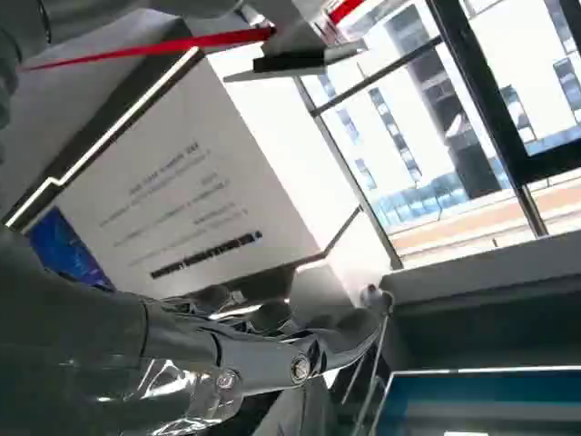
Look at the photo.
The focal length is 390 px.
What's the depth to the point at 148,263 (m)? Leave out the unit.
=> 4.57
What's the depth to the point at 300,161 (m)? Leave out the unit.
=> 3.75
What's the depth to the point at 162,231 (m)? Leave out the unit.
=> 4.29
